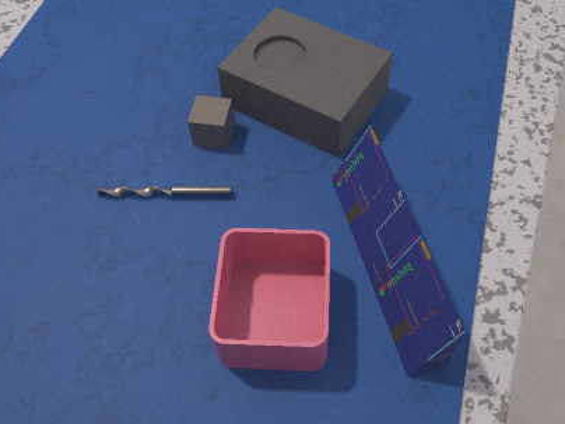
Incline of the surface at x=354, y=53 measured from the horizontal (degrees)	0°
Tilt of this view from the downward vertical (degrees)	34°
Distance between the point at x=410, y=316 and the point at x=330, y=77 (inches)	8 in
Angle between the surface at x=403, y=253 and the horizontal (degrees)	64°
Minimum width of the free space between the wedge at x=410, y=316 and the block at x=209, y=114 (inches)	3 in
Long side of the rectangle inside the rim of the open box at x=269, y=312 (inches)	3 in
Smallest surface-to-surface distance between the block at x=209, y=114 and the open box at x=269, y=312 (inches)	4 in
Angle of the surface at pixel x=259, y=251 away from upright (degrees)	0°
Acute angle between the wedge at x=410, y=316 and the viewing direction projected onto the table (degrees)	12°
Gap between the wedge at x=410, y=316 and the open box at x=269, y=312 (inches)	1 in
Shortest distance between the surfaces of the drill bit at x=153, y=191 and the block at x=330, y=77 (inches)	3 in
